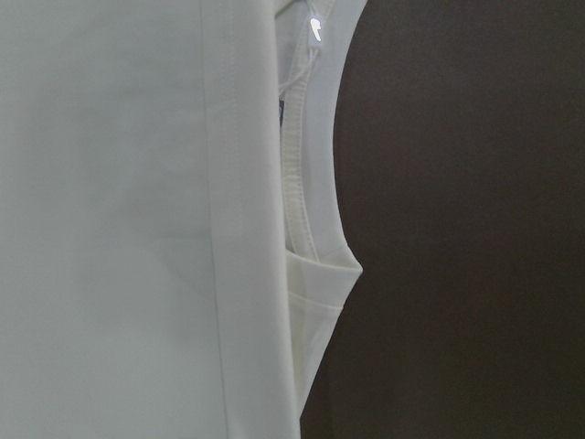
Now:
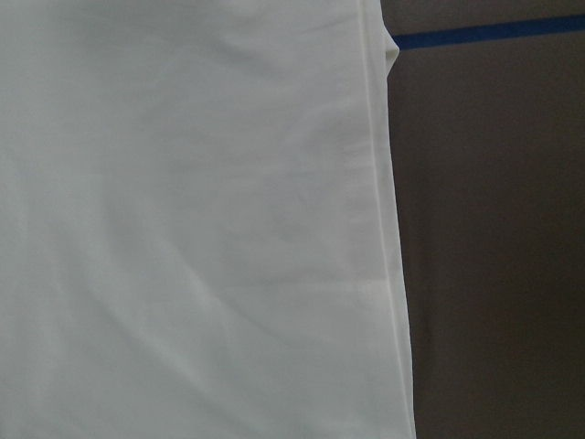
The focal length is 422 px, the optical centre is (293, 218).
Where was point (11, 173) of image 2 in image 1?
out of view
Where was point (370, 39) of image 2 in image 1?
out of view
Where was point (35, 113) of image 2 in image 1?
out of view
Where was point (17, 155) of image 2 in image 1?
out of view
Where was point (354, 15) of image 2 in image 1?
out of view
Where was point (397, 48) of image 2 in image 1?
out of view
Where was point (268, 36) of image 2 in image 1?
out of view
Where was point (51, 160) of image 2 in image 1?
out of view
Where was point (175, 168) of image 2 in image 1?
[115, 93]
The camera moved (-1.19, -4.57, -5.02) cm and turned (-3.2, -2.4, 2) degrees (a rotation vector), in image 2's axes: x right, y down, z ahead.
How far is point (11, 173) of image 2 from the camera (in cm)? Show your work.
In image 1: out of view, so can't triangulate
Depth by eye ~ 30.1 cm
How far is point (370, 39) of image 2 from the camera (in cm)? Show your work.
In image 1: out of view, so can't triangulate
Depth by eye ~ 26.9 cm
